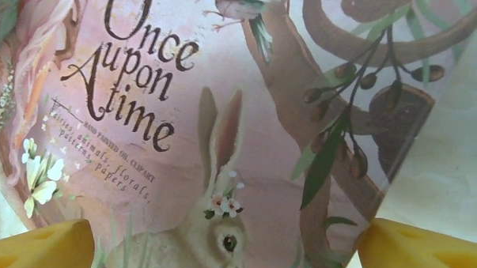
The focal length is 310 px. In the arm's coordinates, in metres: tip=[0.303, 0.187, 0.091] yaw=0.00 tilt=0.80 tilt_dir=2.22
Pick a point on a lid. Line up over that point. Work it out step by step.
Lid: pixel (208, 67)
Going straight down, the gripper lands at: (226, 234)
Error right in the image ≈ -0.003 m
Error up in the image ≈ 0.051 m
Image right, in the arm's axes = (cos(yaw), sin(yaw)) = (cos(0.00), sin(0.00)) = (1.000, 0.000)
Image up, in the arm's axes = (-sin(yaw), cos(yaw)) = (0.000, 1.000)
Move = error right × image right + error up × image up = -0.003 × (1.000, 0.000) + 0.051 × (0.000, 1.000) = (-0.003, 0.051) m
Target = tip + move = (0.303, 0.187) + (-0.003, 0.051) = (0.300, 0.238) m
Distance to move = √((-0.003)² + 0.051²) = 0.051 m
Already lined up (within 0.02 m)? 0.051 ≥ 0.02, so no
